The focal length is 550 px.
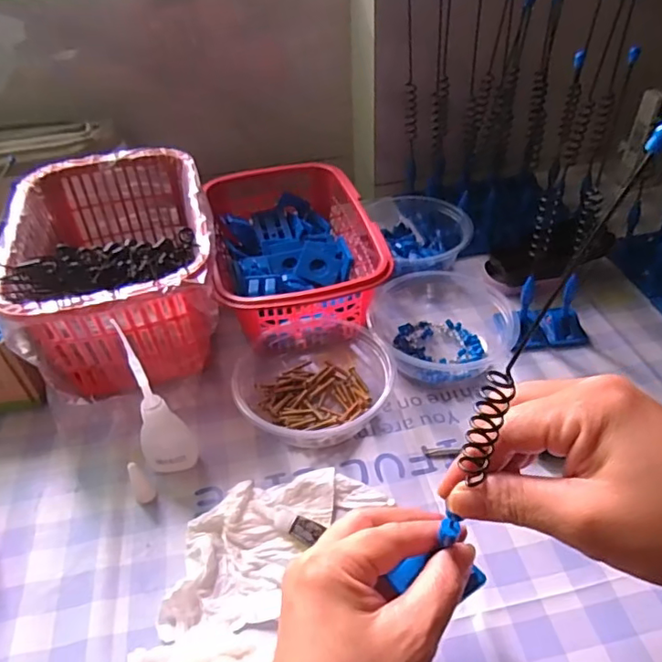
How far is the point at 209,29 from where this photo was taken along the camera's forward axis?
71.4cm

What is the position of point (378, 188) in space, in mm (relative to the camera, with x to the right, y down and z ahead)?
(57, -170, 664)

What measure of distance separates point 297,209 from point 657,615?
0.462m

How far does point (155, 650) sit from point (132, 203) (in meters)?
0.408

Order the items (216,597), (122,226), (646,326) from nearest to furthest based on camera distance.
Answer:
(216,597)
(646,326)
(122,226)

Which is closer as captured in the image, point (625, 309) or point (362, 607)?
point (362, 607)

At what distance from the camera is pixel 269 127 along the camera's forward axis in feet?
2.409

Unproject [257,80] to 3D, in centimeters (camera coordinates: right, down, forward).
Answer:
(-9.6, -32.6, 72.8)

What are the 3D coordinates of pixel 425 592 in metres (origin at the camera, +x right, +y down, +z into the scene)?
(0.042, 0.114, 0.239)

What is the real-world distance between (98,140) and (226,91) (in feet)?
0.733

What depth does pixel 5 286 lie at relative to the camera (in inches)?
15.62

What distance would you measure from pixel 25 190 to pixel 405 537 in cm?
44.2

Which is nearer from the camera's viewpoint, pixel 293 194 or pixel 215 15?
pixel 293 194

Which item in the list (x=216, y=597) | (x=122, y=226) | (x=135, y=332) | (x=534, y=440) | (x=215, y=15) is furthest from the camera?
(x=215, y=15)

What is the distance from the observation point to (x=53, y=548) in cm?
35.8

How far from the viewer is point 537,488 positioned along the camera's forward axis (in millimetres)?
218

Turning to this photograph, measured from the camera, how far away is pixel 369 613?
8.96 inches

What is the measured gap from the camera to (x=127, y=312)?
15.49 inches

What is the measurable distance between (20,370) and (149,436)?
12.8 centimetres

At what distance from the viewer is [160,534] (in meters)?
0.363

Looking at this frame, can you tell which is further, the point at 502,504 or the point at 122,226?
the point at 122,226

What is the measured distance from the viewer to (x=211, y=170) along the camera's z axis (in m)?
0.726

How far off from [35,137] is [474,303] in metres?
0.478
